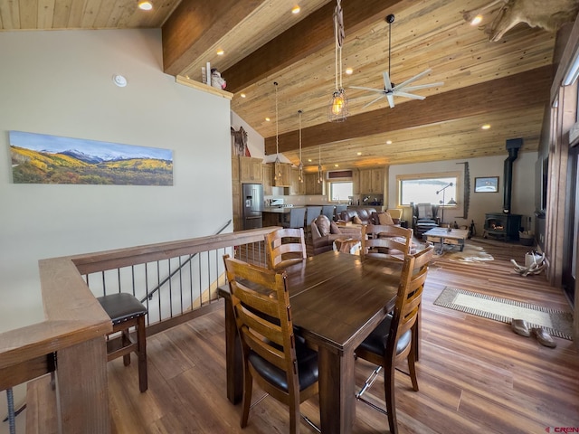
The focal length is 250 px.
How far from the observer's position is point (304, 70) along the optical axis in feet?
17.0

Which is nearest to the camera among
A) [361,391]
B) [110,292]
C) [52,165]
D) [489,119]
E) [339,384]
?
[339,384]

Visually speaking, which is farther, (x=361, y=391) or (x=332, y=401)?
(x=361, y=391)

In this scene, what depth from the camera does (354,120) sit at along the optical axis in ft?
21.9

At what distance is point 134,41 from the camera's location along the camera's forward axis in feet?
9.95

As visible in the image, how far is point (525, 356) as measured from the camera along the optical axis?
6.86 ft

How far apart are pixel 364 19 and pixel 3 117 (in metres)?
3.93

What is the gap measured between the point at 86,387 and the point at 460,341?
2784mm

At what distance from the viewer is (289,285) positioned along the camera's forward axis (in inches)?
64.7

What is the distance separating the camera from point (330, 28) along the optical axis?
3.28 meters

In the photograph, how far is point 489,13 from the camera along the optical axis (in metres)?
3.43

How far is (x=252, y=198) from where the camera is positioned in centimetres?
743

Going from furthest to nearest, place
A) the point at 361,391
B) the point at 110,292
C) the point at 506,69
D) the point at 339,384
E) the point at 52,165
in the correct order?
the point at 506,69 → the point at 110,292 → the point at 52,165 → the point at 361,391 → the point at 339,384

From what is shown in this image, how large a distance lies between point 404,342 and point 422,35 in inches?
182

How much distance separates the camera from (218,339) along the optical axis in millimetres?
2350

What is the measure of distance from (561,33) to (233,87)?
17.2 feet

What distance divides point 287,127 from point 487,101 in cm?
501

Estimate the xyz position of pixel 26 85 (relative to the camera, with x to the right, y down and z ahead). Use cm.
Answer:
(-252, -126, 240)

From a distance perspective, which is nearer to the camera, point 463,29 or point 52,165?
point 52,165

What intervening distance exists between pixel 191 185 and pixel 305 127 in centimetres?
503

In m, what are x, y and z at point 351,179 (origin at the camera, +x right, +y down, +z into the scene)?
(2.50, -1.52, 10.12)

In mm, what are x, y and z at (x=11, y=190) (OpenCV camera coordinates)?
(-2627, -252, 2365)

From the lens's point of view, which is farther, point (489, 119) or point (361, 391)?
point (489, 119)
